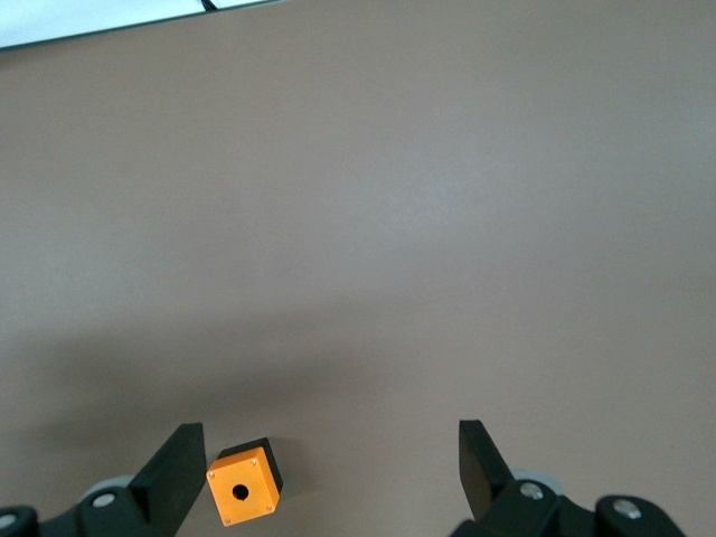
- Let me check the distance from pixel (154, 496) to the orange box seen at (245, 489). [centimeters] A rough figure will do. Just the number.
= 52
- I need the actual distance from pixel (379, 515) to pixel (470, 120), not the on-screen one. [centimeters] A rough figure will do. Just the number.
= 58
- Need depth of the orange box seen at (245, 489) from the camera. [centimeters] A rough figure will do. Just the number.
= 57
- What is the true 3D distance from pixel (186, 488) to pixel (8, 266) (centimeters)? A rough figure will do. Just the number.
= 66
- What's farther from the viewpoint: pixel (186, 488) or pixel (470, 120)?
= pixel (470, 120)
